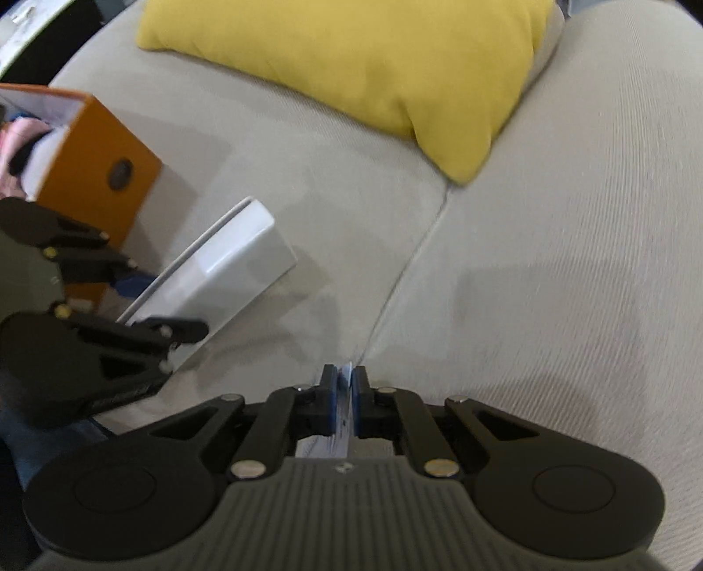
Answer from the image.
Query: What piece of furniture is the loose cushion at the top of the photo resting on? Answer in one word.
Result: Sofa
Query: Which is nearer to the camera, would you say: point (203, 438) or point (233, 366)?
Result: Of point (203, 438) and point (233, 366), the one in front from the camera's view is point (203, 438).
Query: Can you tell how far the orange box located at (95, 163) is from the camera, in centimetres? A rough figure will do.
Result: The distance between the lens and the orange box located at (95, 163) is 15 centimetres.
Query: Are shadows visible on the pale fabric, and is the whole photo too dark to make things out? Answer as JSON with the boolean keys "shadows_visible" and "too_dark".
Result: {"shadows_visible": true, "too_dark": false}
Query: What distance separates the yellow cushion located at (374, 66) from the camera, in centimetres? A rough figure will do.
Result: Relative to the camera, the yellow cushion located at (374, 66) sits at a depth of 20 centimetres.
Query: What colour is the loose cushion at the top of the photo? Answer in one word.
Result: Yellow
Query: Tell me: point (431, 411) or point (121, 127), which is nearer the camera?
Result: From the camera's viewpoint, the closer of point (431, 411) and point (121, 127) is point (431, 411).
